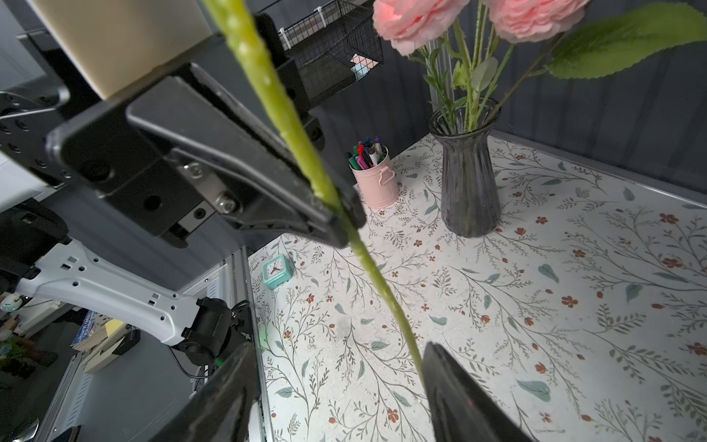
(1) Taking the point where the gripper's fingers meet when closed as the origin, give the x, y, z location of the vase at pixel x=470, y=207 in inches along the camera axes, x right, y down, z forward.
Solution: 8.7, -2.6, 13.2
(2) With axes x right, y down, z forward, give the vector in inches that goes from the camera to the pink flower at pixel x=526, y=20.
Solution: 5.6, -5.5, 7.4
